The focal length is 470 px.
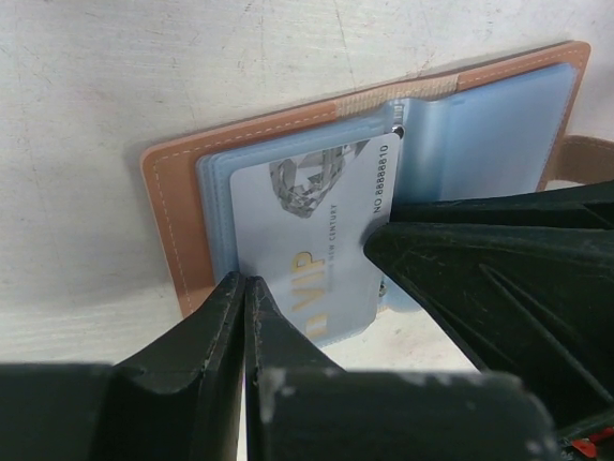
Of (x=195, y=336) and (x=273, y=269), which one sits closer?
(x=195, y=336)

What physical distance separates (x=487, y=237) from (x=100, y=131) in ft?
0.37

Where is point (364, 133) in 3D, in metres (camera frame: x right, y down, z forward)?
(0.017, -0.030, 0.145)

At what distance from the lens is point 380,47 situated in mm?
138

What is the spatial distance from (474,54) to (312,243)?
0.08 metres

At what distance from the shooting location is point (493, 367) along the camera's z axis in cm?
15.0

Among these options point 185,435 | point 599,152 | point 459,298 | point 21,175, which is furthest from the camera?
point 599,152

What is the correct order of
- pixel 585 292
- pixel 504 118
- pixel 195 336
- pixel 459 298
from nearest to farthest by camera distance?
pixel 195 336, pixel 585 292, pixel 459 298, pixel 504 118

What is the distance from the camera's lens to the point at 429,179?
0.17m

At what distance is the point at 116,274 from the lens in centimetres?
13.9

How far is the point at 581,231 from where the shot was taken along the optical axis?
0.13 metres

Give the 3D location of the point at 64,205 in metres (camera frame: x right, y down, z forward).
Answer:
(-0.066, -0.007, 0.119)

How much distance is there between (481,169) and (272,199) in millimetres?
85

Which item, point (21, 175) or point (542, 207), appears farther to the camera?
point (542, 207)

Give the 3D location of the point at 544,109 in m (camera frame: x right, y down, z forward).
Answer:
(0.087, -0.044, 0.178)

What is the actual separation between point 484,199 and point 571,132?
0.241 feet

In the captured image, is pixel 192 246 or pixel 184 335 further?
pixel 192 246

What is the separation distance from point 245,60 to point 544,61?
112 mm

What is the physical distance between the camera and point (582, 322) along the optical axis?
0.438 feet

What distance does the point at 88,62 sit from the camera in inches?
4.07

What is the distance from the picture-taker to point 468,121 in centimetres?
16.3

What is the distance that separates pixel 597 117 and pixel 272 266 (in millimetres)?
155

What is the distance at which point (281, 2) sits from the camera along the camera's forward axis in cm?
11.7
